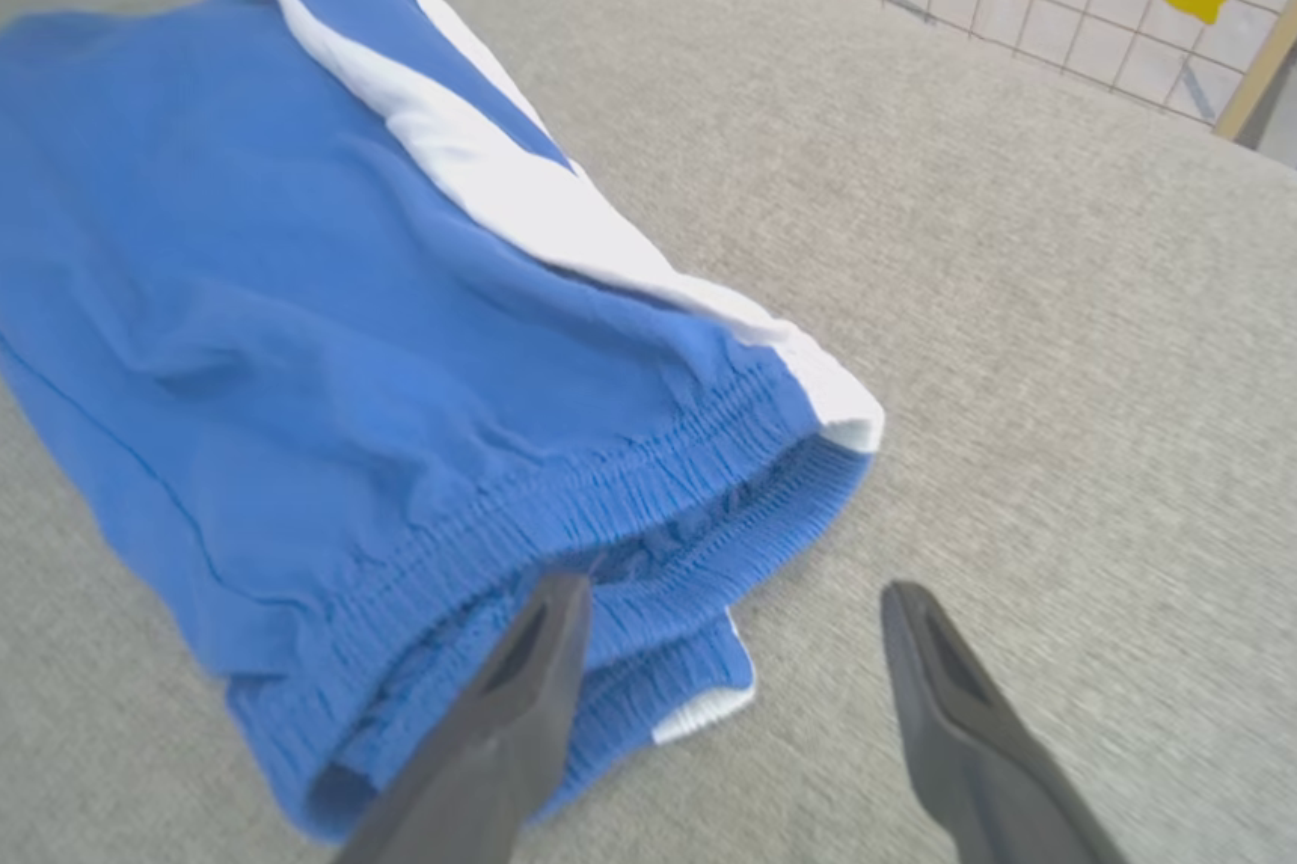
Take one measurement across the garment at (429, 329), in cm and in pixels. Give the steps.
Physical size ≈ 13.7 cm
Endpoints: (108, 540), (614, 209)
Apparent size = √((614 - 108)² + (540 - 209)²) = 605 px
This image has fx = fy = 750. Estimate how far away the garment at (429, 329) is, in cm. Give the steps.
Depth = focal length × physical size / apparent size = 750 × 13.7 / 605 = 17.0 cm
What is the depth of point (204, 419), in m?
0.161
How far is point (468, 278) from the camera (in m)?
0.176
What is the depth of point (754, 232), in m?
0.217
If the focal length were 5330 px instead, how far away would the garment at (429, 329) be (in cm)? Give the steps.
Depth = focal length × physical size / apparent size = 5330 × 13.7 / 605 = 120.7 cm
